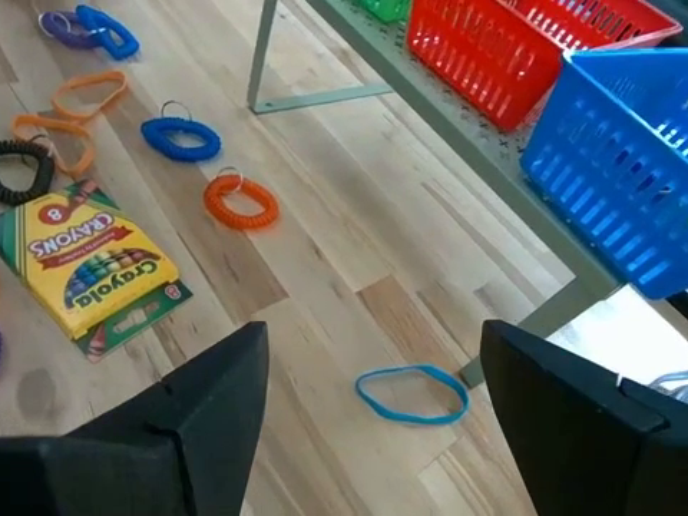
Pulling the red basket at column 519, row 42 to centre it in the picture: is the trailing edge its left or right side?
[A] right [B] left
Answer: A
To make the centring error on the black coil at column 9, row 169 worse, should the camera be rotated right or left?
[A] left [B] right
Answer: B
If the robot grabbed the blue coil at column 182, row 139 when it meant to grab the black coil at column 9, row 169, did it err to the left or right?
[A] right [B] left
Answer: A
